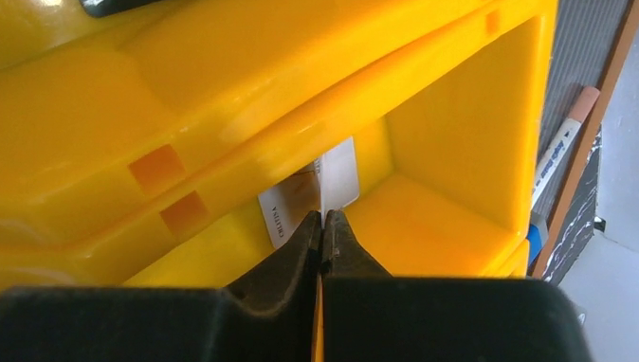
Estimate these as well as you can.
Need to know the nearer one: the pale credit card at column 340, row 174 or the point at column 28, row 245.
point at column 28, row 245
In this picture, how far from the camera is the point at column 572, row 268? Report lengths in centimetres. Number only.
61.8
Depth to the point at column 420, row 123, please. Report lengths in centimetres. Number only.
18.7
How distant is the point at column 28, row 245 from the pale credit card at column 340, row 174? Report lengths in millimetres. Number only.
148
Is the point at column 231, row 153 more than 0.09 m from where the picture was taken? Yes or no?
No.
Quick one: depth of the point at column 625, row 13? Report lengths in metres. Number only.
0.311
